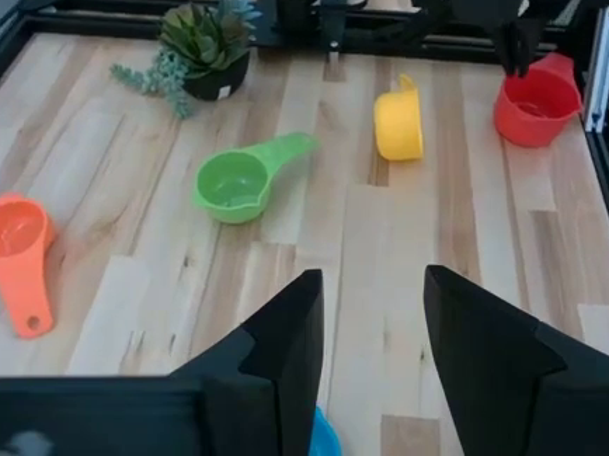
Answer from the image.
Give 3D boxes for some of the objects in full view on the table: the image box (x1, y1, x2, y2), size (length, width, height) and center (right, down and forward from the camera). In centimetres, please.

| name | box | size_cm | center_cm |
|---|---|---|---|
| yellow measuring cup | [375, 74, 424, 161] | [13.1, 5.0, 7.1] | [10.4, -13.7, 49.9] |
| green measuring cup | [194, 133, 317, 224] | [12.9, 7.8, 4.0] | [-4.3, -4.4, 46.6] |

